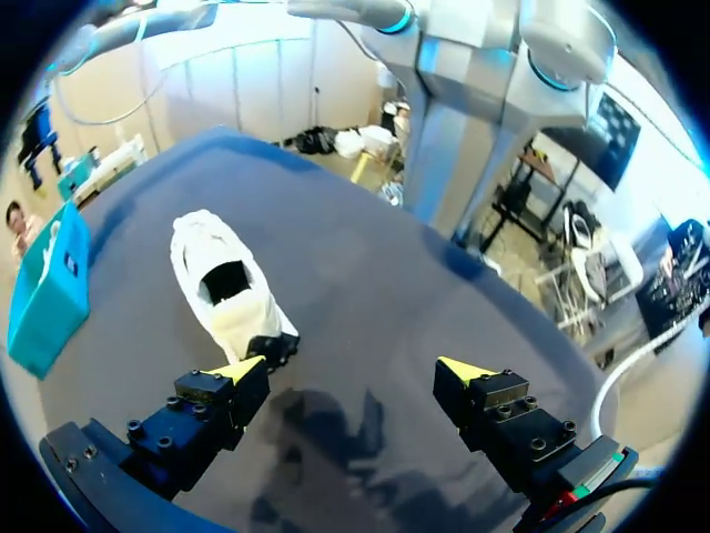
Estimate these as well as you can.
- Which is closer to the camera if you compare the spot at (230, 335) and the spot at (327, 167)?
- the spot at (230, 335)
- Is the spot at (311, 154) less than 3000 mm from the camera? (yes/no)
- yes
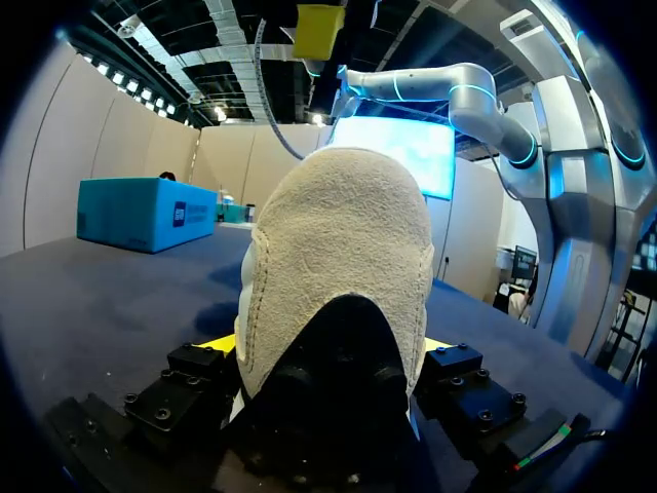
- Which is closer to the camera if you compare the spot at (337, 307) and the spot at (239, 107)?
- the spot at (337, 307)
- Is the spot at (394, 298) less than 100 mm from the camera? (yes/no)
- yes
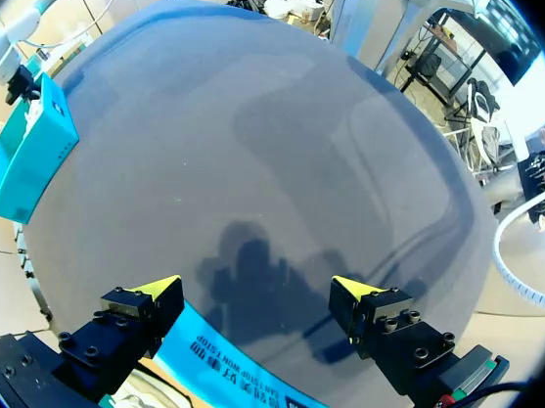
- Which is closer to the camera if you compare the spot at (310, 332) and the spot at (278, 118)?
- the spot at (310, 332)
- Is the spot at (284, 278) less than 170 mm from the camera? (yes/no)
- no
